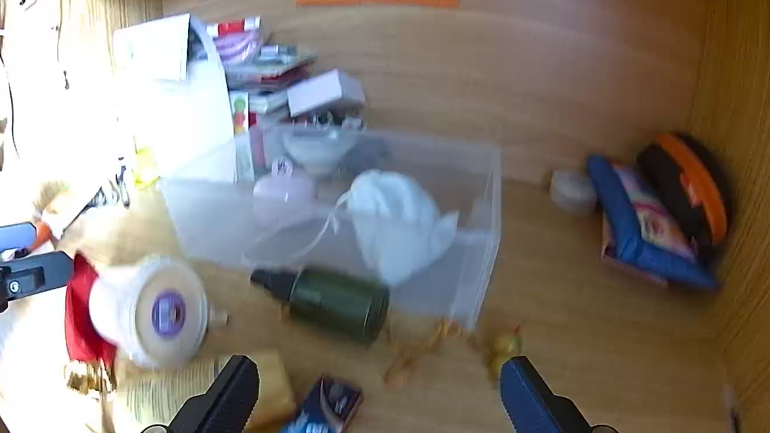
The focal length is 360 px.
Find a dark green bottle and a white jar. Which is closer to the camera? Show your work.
Dark green bottle: at (337, 303), depth ≈ 20.2 cm
White jar: at (152, 313), depth ≈ 16.9 cm
Compare the depths: 16.9 < 20.2
Answer: white jar
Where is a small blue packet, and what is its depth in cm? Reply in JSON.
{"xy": [321, 418], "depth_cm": 17.0}
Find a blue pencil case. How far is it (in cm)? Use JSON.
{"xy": [644, 226], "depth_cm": 24.2}
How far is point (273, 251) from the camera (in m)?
0.243
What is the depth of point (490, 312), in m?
0.245
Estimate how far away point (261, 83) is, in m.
0.343
